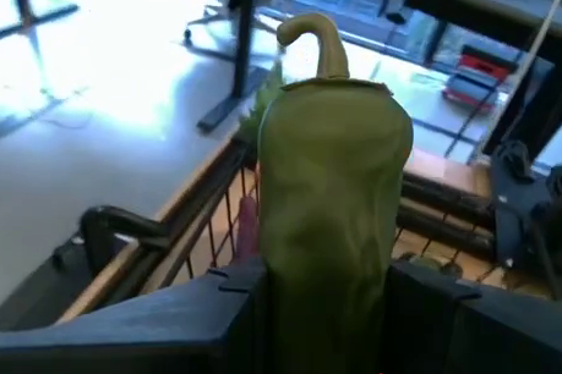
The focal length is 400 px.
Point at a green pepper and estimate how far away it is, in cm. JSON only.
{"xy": [337, 153], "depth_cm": 8.8}
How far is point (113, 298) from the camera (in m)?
0.307
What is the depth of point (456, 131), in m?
2.189
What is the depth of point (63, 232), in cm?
127.5
